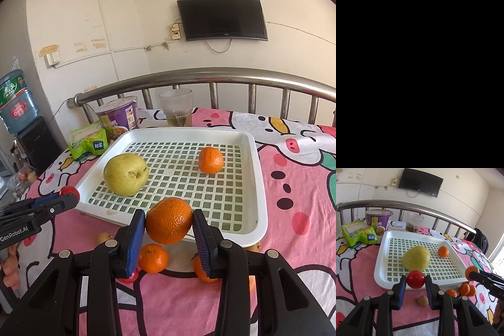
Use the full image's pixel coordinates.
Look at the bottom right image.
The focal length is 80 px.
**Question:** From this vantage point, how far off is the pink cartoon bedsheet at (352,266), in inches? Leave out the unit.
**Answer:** 7

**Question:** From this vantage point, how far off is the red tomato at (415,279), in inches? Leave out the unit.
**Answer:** 4

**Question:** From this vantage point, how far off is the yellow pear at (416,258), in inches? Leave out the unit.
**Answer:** 7

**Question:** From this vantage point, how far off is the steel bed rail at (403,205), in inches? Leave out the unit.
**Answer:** 18

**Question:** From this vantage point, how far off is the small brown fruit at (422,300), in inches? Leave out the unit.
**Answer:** 6

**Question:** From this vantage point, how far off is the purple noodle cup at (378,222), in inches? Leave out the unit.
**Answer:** 11

